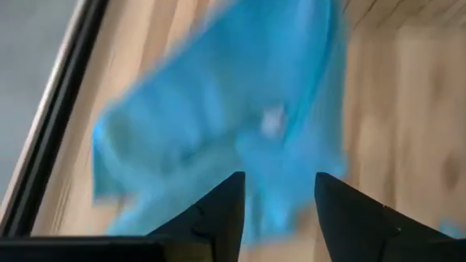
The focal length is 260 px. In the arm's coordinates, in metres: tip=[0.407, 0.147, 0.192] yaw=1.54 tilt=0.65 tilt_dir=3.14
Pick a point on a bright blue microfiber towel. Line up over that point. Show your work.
Bright blue microfiber towel: at (232, 110)
Spot straight below the gripper: (274, 207)
Error right in the image ≈ -0.046 m
Error up in the image ≈ 0.109 m
Image right, in the arm's axes = (cos(yaw), sin(yaw)) = (cos(1.54), sin(1.54)) = (0.031, 1.000)
Image up, in the arm's axes = (-sin(yaw), cos(yaw)) = (-1.000, 0.031)
Move = error right × image right + error up × image up = -0.046 × (0.031, 1.000) + 0.109 × (-1.000, 0.031) = (-0.110, -0.043) m
New position = tip + move = (0.407, 0.147) + (-0.110, -0.043) = (0.297, 0.104) m
Distance to move = √((-0.110)² + (-0.043)²) = 0.118 m
Lined up already (within 0.02 m)? 0.118 ≥ 0.02, so no
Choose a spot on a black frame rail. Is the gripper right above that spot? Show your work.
Black frame rail: at (29, 187)
Spot straight below the gripper: (274, 207)
Error right in the image ≈ -0.264 m
Error up in the image ≈ 0.022 m
Image right, in the arm's axes = (cos(yaw), sin(yaw)) = (cos(1.54), sin(1.54)) = (0.031, 1.000)
Image up, in the arm's axes = (-sin(yaw), cos(yaw)) = (-1.000, 0.031)
Move = error right × image right + error up × image up = -0.264 × (0.031, 1.000) + 0.022 × (-1.000, 0.031) = (-0.030, -0.263) m
New position = tip + move = (0.407, 0.147) + (-0.030, -0.263) = (0.377, -0.116) m
Distance to move = √((-0.030)² + (-0.263)²) = 0.265 m
Lined up (within 0.02 m)? 0.265 ≥ 0.02, so no
